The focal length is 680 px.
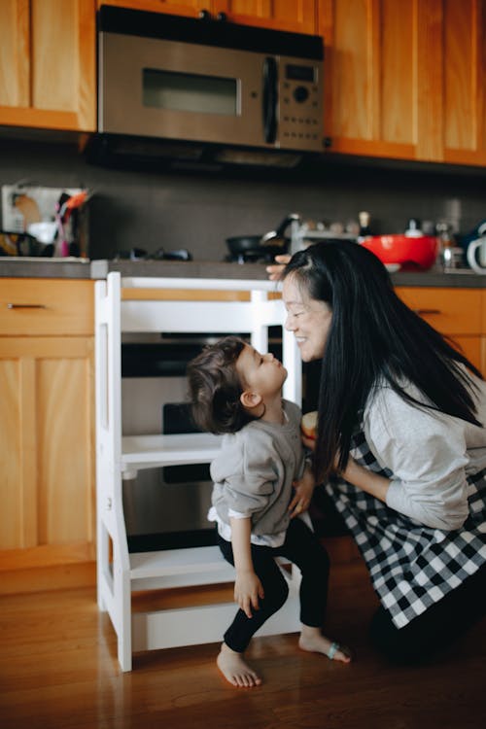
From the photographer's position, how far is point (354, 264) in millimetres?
1306

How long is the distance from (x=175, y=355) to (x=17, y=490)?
22.2 inches

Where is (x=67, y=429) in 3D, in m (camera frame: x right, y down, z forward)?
(-0.48, 0.18, 1.87)

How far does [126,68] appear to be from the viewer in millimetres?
2150

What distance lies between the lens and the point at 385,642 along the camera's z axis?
1449mm

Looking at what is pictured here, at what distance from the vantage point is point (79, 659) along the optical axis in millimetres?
1456

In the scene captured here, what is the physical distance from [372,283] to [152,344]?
0.76m

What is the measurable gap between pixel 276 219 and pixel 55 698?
1911 mm

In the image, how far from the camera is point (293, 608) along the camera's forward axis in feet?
5.07

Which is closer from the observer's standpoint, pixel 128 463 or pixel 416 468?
pixel 416 468

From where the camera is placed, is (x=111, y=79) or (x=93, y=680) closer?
(x=93, y=680)

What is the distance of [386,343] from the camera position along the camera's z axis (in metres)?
1.31

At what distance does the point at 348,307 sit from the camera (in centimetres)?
130

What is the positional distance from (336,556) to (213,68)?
163cm

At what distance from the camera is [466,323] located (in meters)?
2.29

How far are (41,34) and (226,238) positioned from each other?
3.03 feet

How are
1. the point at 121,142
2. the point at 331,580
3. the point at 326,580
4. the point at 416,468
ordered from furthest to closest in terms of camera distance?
the point at 121,142 → the point at 331,580 → the point at 326,580 → the point at 416,468

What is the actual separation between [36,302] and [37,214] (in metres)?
0.61

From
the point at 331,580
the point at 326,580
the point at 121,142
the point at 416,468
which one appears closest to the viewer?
the point at 416,468

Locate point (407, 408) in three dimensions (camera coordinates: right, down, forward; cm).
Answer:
(31, 8, 126)

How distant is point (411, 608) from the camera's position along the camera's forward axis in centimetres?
139

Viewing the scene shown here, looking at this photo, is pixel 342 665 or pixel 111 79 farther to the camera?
pixel 111 79

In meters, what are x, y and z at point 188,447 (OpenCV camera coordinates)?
(-0.13, 0.19, 1.57)
